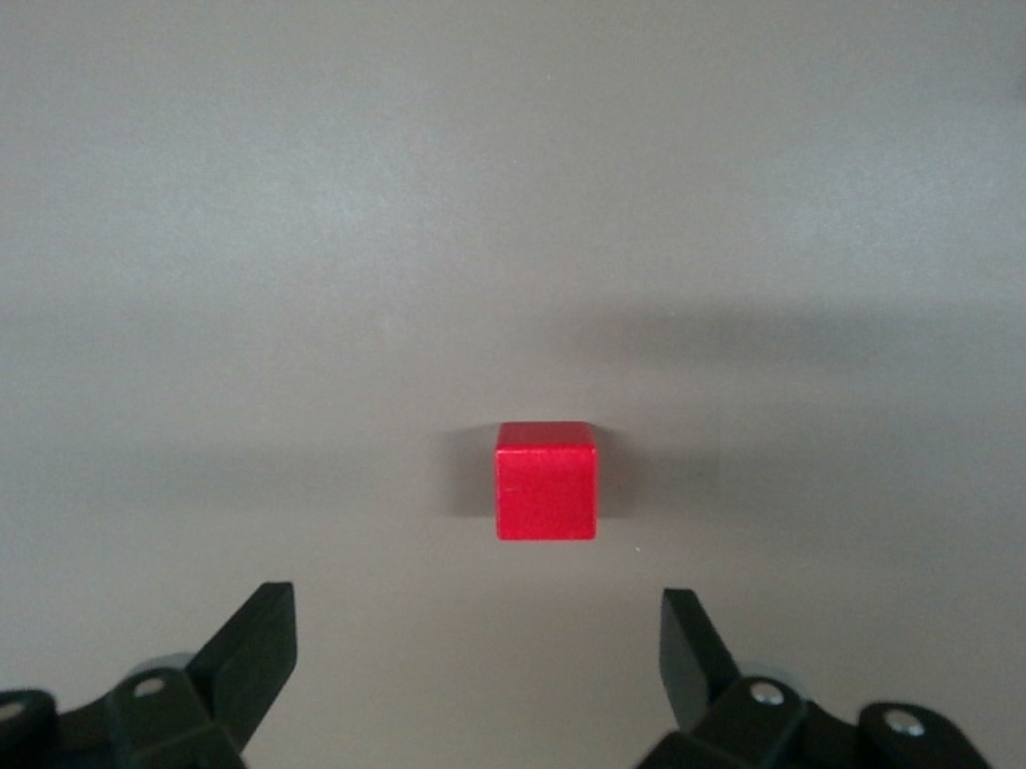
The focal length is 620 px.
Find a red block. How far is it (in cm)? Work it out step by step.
Position in the image: (547, 460)
Endpoints: (496, 480), (597, 480)
Size in pixels = 597 − 496 = 101 px
Actual size ≈ 4.9 cm
Depth = focal length × actual size / size in pixels = 620 × 4.9 / 101 = 30.1 cm
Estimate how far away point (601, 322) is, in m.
0.338
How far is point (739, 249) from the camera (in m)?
0.328
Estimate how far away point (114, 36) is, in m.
0.320
